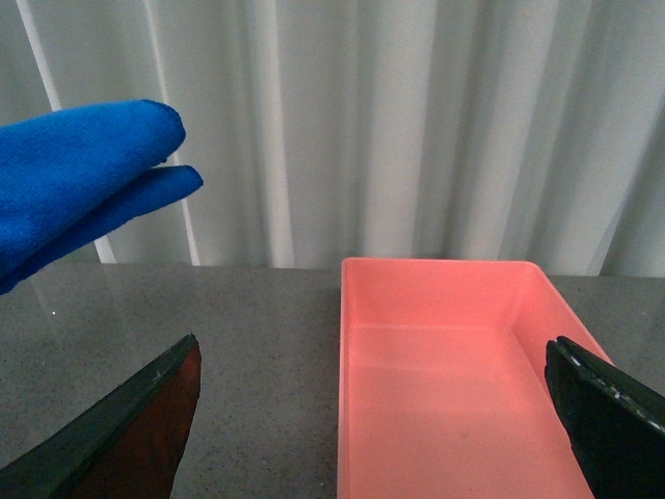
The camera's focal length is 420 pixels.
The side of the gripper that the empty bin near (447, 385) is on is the right.
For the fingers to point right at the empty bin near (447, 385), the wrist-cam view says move down.
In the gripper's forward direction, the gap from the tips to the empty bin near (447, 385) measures 26.1 cm.
